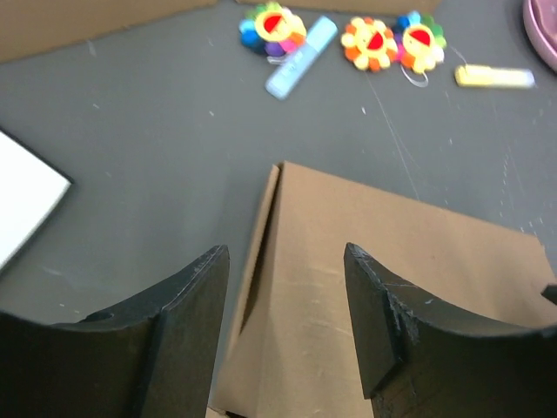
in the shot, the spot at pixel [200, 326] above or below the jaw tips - Below
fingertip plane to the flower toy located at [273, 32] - 0.294 m
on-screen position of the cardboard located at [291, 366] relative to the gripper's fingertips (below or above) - Below
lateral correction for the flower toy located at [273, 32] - Left
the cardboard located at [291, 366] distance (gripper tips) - 0.079 m
